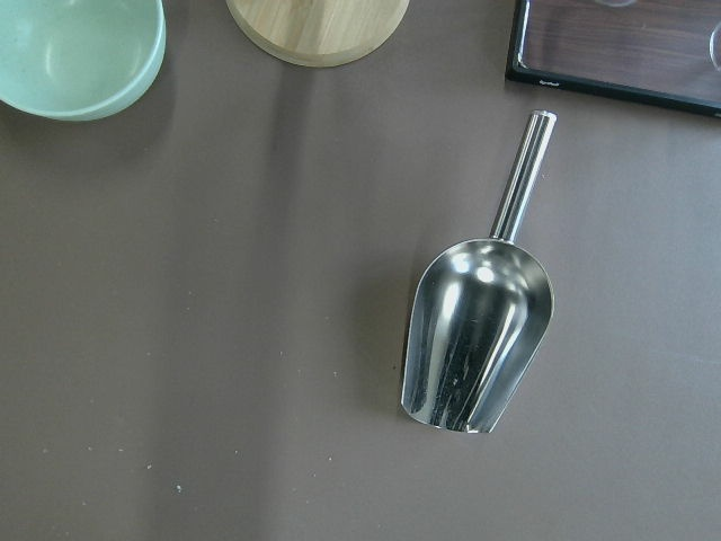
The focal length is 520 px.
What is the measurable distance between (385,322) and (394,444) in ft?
0.302

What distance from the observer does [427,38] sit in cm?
41.8

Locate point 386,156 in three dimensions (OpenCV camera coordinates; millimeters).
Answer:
(20, -89, 409)

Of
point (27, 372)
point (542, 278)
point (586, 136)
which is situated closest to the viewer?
point (542, 278)

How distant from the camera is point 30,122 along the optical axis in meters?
0.399

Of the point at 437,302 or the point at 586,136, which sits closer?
the point at 437,302

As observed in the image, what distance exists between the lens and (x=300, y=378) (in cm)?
39.5

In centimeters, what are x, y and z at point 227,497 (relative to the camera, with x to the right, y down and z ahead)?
(-10.0, 17.0, 38.7)

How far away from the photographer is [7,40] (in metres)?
0.369

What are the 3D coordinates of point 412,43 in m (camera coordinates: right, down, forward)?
(0.041, -0.181, 0.417)

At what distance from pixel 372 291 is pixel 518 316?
0.359ft

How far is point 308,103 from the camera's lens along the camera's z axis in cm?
41.0

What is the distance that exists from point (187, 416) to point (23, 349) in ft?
0.433

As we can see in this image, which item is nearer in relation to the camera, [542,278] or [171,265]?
[542,278]

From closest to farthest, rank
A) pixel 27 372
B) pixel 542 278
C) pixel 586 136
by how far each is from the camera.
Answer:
pixel 542 278 < pixel 27 372 < pixel 586 136

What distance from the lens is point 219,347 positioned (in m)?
0.394

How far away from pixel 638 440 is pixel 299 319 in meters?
0.279

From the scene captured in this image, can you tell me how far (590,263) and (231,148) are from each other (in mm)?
296

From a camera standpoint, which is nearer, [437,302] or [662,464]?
[437,302]

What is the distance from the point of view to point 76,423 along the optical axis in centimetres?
38.5

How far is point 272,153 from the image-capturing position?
0.406 m

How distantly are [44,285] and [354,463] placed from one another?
0.269 m

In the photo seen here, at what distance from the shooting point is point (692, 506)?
0.402m
